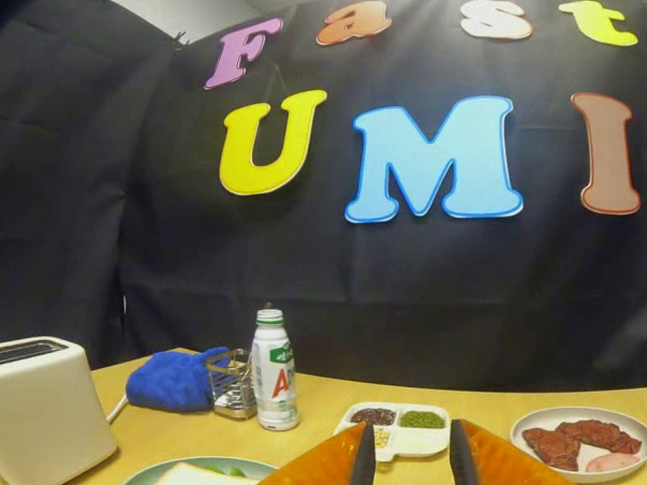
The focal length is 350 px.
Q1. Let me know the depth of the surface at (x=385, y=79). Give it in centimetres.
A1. 74.5 centimetres

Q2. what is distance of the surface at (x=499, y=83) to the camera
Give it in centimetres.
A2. 62.0 centimetres

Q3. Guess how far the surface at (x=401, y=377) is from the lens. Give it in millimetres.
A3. 638 millimetres

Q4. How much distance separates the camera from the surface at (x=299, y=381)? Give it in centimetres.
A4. 68.1 centimetres

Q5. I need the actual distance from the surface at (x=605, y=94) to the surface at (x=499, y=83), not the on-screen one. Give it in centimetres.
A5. 24.2 centimetres

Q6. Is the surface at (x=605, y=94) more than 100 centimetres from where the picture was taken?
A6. No

